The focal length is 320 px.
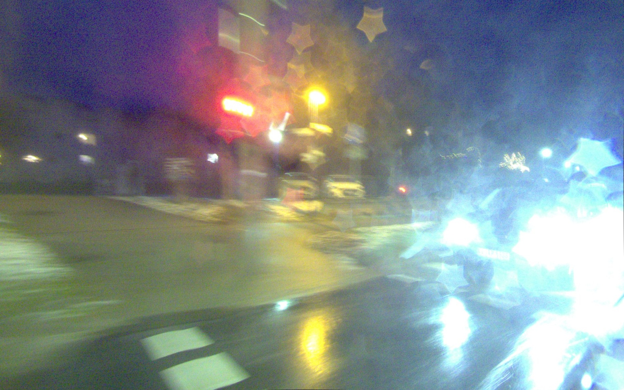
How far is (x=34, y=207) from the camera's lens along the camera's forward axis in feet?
37.5

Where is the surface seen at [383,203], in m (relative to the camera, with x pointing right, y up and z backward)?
(3.52, -0.55, -15.11)

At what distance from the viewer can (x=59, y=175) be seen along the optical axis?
40.4 meters

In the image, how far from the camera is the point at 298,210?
46.2ft

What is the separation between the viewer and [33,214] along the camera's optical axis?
10066 mm

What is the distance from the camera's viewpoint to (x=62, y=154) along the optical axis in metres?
40.7

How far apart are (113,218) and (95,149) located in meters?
40.3

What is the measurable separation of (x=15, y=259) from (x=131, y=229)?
3.16m

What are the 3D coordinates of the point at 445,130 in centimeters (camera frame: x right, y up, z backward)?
(1770, 748, -4140)

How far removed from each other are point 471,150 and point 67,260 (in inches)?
1808

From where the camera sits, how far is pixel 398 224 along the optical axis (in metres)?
11.3

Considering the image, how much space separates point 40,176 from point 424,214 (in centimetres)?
4458

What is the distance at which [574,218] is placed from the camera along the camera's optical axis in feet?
15.6

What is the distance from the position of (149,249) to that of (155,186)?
40.7 m

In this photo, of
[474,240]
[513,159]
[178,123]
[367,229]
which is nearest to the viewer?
[474,240]

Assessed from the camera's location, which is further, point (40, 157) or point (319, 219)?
point (40, 157)

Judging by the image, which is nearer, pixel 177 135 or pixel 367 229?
pixel 367 229

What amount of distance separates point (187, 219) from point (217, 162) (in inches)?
1795

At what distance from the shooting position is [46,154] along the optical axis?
39.5 meters

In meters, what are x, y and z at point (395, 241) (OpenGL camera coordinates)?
(2.14, -1.17, -7.85)

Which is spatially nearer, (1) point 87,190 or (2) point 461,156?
(1) point 87,190

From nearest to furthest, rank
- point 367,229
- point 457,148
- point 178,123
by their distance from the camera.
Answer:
point 367,229 → point 178,123 → point 457,148

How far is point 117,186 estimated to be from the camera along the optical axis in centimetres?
2782
